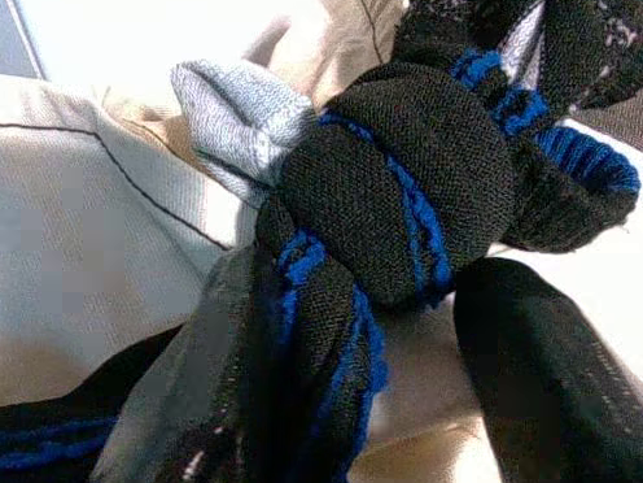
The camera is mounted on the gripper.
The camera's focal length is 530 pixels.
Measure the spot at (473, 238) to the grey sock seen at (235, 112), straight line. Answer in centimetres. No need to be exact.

roughly 6 centimetres

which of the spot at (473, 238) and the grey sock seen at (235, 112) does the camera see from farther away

the grey sock seen at (235, 112)

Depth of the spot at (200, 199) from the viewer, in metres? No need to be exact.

roughly 0.12 metres

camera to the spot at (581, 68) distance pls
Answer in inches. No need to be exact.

roughly 3 inches

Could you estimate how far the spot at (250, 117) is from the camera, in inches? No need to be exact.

roughly 4 inches

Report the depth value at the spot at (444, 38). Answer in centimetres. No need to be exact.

roughly 9 centimetres

